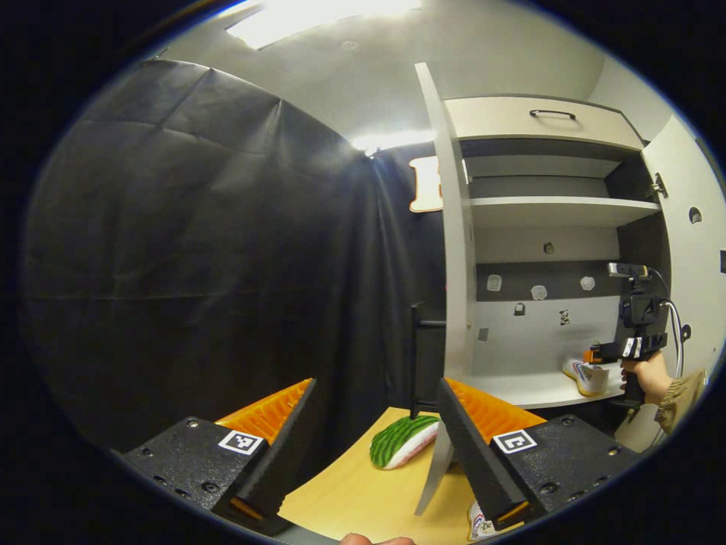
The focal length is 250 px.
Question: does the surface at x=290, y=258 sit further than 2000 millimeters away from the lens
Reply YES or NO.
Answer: NO

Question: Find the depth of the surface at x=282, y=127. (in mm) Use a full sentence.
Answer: The surface at x=282, y=127 has a depth from the camera of 636 millimeters.

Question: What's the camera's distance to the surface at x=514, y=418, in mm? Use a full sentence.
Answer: From the lens, the surface at x=514, y=418 is about 76 millimeters away.

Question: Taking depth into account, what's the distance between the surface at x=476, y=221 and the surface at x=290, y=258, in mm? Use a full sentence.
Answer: A string stretched from the surface at x=476, y=221 to the surface at x=290, y=258 would measure 529 millimeters.

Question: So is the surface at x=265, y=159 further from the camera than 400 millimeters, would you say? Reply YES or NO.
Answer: YES

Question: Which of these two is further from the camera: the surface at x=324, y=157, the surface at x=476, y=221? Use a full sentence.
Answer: Of the surface at x=324, y=157 and the surface at x=476, y=221, the more remote from the camera is the surface at x=324, y=157.

